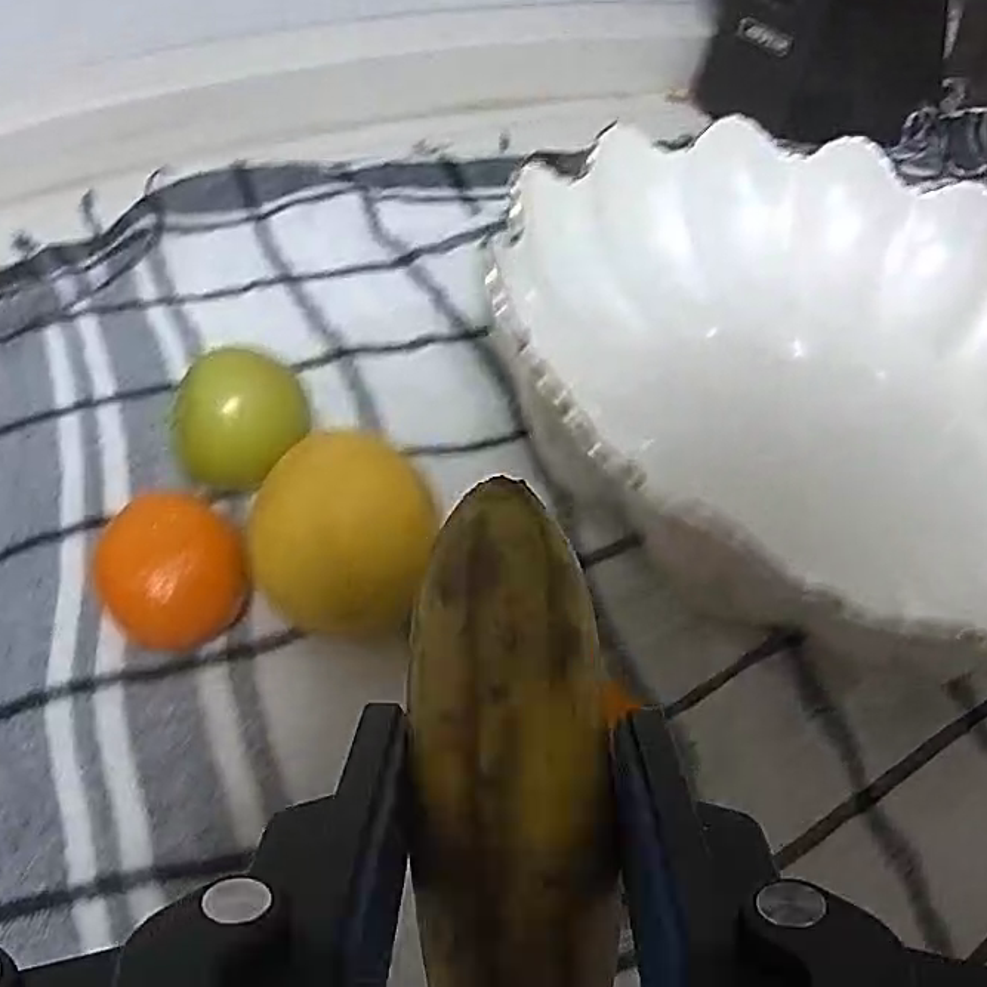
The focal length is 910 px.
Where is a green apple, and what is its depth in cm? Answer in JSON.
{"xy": [238, 416], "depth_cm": 27.1}
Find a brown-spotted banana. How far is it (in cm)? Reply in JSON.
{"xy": [509, 786], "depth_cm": 9.9}
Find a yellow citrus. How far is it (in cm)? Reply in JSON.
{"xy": [342, 530], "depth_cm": 23.4}
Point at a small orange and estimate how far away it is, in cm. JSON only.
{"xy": [169, 567], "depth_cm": 23.7}
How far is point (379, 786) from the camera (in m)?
0.097
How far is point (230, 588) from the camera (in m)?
0.246
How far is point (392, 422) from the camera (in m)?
0.327
